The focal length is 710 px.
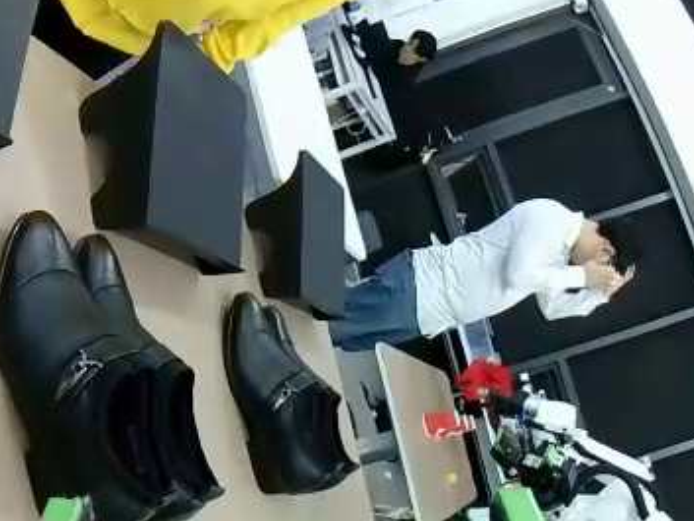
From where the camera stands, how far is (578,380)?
177.48 inches

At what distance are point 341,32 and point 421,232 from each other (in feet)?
5.775

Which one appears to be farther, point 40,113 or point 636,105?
point 636,105

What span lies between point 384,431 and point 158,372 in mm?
1661

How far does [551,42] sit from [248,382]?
4.842 meters

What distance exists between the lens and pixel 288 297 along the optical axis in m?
1.077

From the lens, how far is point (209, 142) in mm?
813

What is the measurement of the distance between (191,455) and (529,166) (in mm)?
4722

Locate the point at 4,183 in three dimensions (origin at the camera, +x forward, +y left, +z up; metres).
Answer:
(0.574, 0.298, 0.071)

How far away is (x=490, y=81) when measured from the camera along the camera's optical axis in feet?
16.985

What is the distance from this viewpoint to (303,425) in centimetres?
85.8

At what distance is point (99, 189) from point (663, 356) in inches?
170.06

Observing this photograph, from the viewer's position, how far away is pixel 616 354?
4436 millimetres

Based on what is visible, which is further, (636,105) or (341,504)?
(636,105)

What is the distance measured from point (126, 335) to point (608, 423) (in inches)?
172.44

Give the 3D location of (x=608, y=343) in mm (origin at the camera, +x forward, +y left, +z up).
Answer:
(4470, -1728, -520)

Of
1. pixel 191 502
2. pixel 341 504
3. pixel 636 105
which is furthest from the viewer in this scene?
pixel 636 105

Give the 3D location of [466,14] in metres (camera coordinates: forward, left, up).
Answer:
(5.087, -0.909, 1.840)

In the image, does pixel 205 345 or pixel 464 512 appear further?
pixel 464 512

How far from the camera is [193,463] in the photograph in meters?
0.555

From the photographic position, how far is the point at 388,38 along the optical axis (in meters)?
4.640

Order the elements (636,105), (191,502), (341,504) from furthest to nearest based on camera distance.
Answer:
(636,105) → (341,504) → (191,502)

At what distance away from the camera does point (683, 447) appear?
162.18 inches
